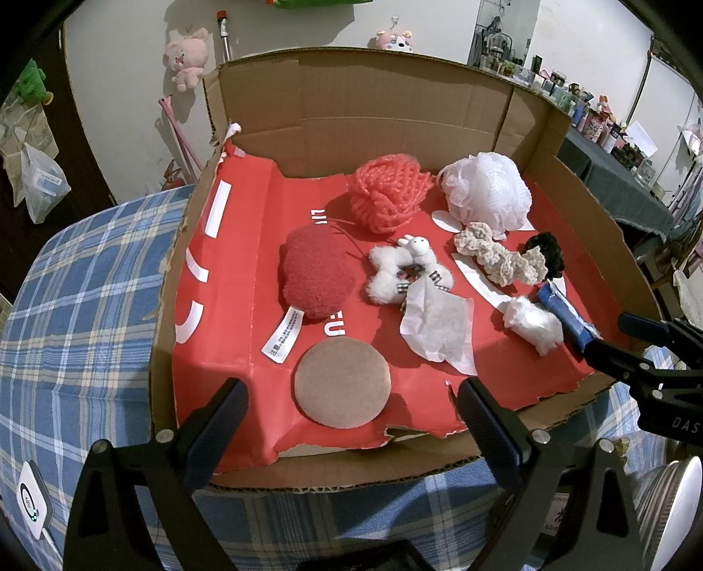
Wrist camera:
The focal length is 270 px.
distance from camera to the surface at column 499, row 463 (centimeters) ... 6
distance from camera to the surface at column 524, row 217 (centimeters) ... 21
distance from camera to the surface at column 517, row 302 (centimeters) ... 17
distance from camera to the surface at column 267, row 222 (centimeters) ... 19
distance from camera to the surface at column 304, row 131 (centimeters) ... 21
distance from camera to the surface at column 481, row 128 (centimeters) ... 22
